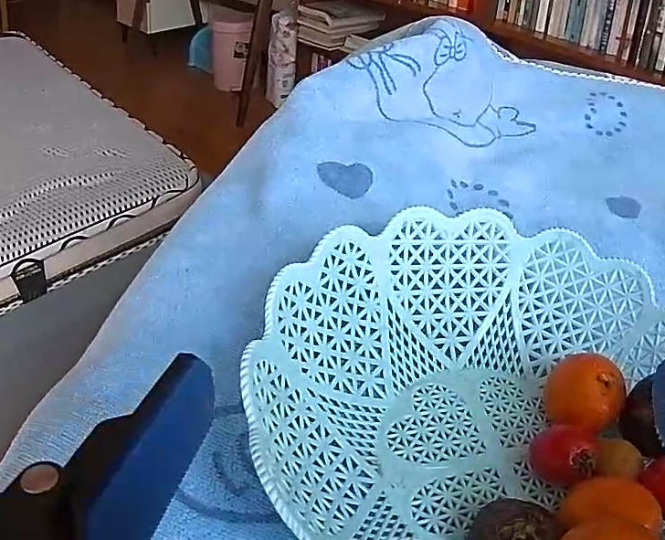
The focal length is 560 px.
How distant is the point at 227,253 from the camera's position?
0.905ft

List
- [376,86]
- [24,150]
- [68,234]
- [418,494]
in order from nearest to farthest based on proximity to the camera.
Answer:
1. [418,494]
2. [376,86]
3. [68,234]
4. [24,150]

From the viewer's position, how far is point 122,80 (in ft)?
8.321

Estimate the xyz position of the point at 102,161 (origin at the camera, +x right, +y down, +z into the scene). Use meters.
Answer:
(-0.504, -0.219, 1.133)

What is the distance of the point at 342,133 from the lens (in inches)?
13.86

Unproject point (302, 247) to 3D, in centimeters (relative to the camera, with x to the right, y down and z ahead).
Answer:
(-1.5, -1.1, 27.9)

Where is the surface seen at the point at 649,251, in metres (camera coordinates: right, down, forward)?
(0.219, -0.009, 0.347)

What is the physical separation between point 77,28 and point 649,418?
3967mm

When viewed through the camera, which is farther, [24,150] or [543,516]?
[24,150]

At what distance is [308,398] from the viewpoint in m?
0.213

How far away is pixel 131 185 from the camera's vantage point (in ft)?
3.498

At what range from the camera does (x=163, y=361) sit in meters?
0.217

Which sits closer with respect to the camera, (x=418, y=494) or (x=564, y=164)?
(x=418, y=494)

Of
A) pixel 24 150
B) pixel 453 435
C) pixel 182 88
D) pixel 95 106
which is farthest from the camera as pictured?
pixel 182 88

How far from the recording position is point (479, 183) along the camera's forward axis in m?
0.393

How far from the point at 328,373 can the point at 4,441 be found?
41.59 inches

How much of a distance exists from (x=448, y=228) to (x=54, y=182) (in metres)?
1.017

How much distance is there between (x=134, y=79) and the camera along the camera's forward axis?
8.442 feet

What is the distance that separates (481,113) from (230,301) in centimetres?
33.3

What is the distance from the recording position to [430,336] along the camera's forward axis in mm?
268

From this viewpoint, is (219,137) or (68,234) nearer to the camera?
(68,234)

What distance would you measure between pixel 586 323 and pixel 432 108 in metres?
0.231
